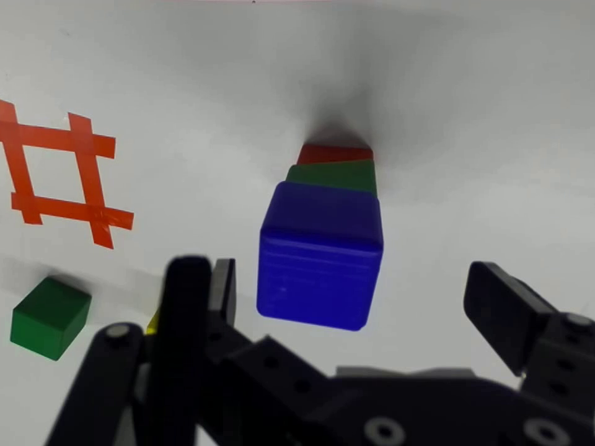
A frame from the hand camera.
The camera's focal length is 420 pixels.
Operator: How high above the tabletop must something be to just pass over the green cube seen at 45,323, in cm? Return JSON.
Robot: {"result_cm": 5.2}
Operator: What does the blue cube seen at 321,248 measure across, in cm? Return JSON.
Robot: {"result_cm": 4.8}
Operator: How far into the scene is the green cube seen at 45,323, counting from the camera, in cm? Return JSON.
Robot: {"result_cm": 38.9}
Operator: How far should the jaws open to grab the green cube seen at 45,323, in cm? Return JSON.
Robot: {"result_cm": 6.1}
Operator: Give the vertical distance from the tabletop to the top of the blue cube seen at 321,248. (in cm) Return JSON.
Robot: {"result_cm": 15.1}
